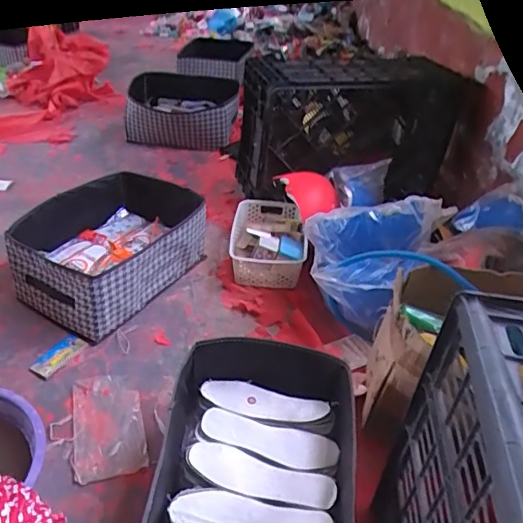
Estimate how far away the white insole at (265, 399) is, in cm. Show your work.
Edge pixels: (200, 387), (323, 418)
Real size ≈ 22.1 cm
Size in the image = √((323 − 200)² + (418 − 387)²) = 127 px
Focal length ≈ 500 px
Depth = focal length × real size / size in the image = 500 × 22.1 / 127 = 87.0 cm
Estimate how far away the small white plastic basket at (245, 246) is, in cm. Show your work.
Edge pixels: (269, 200), (269, 288)
Real size ≈ 23.8 cm
Size in the image = 288 − 200 = 88 px
Depth = focal length × real size / size in the image = 500 × 23.8 / 88 = 135.2 cm
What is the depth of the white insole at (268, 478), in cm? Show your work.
Edge pixels: (187, 454), (336, 500)
Real size ≈ 23.8 cm
Size in the image = √((336 − 187)² + (500 − 454)²) = 156 px
Depth = focal length × real size / size in the image = 500 × 23.8 / 156 = 76.3 cm
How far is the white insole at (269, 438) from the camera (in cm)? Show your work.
Edge pixels: (200, 424), (338, 460)
Real size ≈ 23.3 cm
Size in the image = √((338 − 200)² + (460 − 424)²) = 143 px
Depth = focal length × real size / size in the image = 500 × 23.3 / 143 = 81.5 cm
